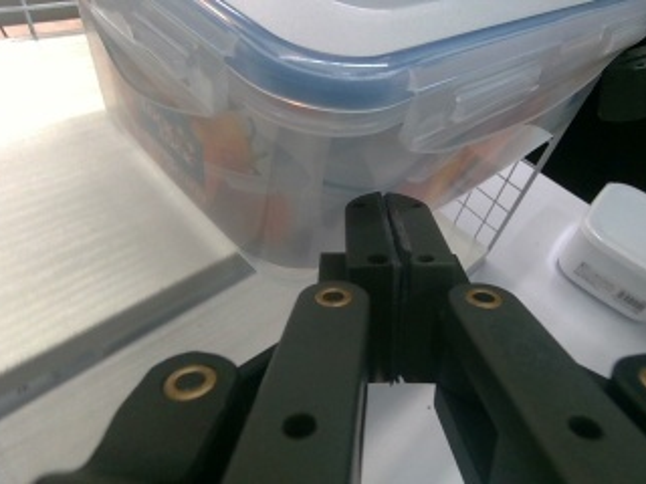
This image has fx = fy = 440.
Q1. How far away does the small white lidded tub at (636, 251) sit from the point where this was shot?
A1. 0.376 m

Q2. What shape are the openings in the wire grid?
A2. Roughly square

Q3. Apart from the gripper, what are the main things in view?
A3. Clear lidded container, pale flat panel, small white tub, wire grid

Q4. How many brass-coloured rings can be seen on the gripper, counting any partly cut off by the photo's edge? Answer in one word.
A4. Four

